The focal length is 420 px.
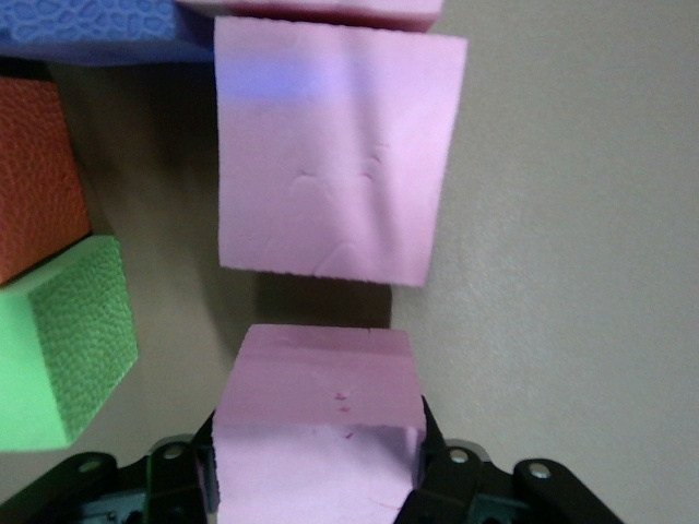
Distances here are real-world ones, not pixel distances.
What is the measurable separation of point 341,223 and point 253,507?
8.7 cm

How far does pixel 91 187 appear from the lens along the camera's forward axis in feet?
0.57

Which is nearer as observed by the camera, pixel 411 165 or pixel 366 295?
pixel 411 165

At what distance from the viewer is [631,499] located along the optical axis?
223 millimetres

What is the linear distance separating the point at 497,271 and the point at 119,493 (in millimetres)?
151

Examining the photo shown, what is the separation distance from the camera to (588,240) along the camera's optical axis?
17.3 cm

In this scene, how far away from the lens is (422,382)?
0.20m

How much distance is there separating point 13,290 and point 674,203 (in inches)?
9.28

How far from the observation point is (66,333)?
5.75 inches

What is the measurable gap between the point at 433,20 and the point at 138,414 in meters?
0.22

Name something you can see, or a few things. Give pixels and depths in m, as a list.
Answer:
- pink block [319, 420]: 0.118 m
- green block [60, 345]: 0.143 m
- orange block [39, 174]: 0.148 m
- blue-purple block [98, 28]: 0.097 m

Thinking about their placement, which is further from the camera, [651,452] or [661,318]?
[651,452]

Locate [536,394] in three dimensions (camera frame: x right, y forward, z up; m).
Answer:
(0.088, 0.202, -0.062)

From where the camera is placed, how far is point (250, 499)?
12.3cm

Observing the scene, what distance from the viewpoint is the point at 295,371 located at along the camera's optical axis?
14.0 centimetres

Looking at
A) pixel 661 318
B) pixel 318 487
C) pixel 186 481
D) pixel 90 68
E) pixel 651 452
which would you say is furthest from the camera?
pixel 651 452

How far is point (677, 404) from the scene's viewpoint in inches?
7.88

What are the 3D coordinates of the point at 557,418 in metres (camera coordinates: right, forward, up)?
(0.101, 0.207, -0.075)
